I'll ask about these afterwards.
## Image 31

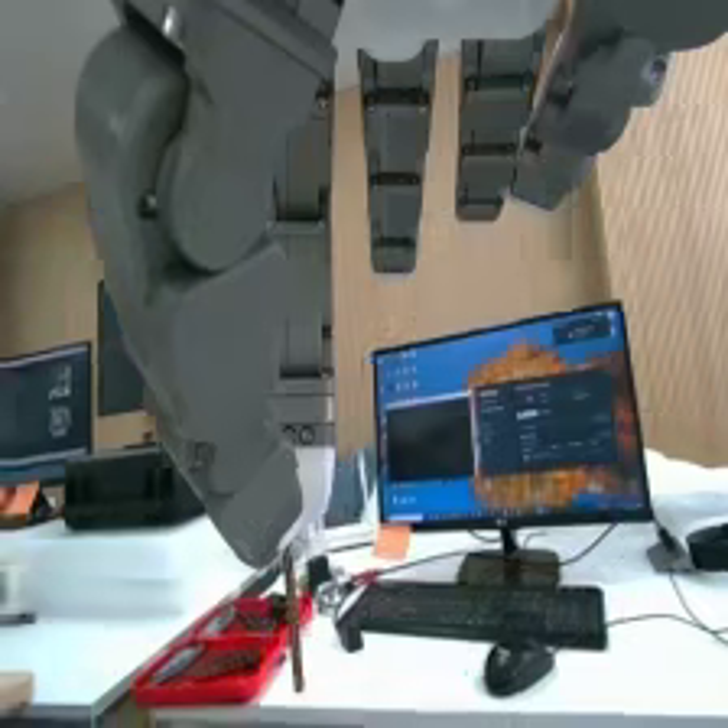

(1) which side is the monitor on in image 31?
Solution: Right.
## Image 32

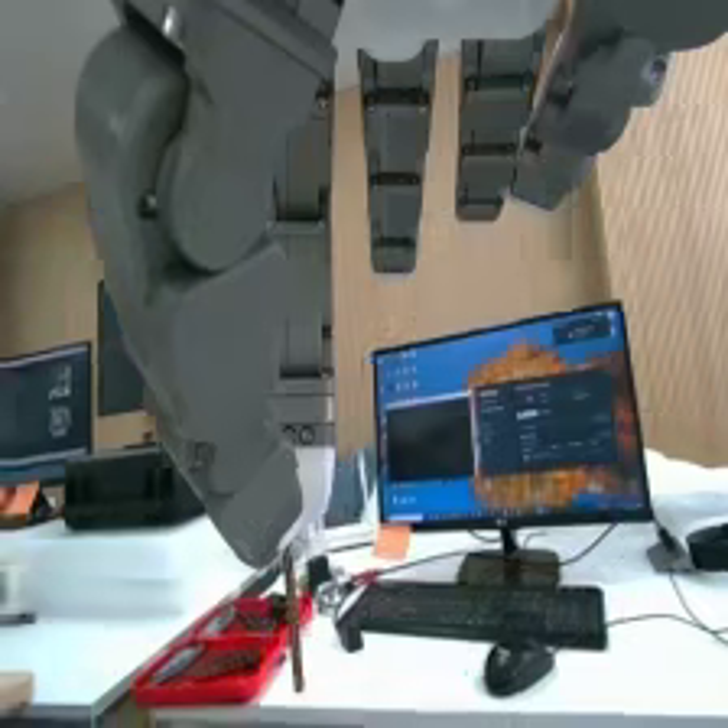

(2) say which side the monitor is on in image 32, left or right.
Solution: Right.
